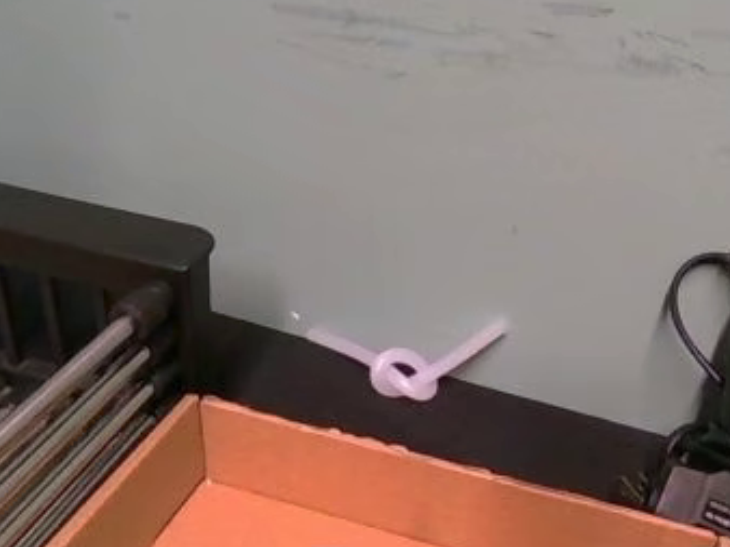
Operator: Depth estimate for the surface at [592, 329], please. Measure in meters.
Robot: Roughly 0.359 meters.
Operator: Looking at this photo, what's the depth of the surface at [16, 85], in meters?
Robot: Roughly 0.436 meters.
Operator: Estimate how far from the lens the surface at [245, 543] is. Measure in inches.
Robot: Roughly 12.4 inches.
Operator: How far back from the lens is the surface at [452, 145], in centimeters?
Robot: Roughly 34.8 centimeters.
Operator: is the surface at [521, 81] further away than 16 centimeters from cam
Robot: Yes.
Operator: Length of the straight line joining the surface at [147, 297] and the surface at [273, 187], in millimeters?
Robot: Roughly 109 millimeters.
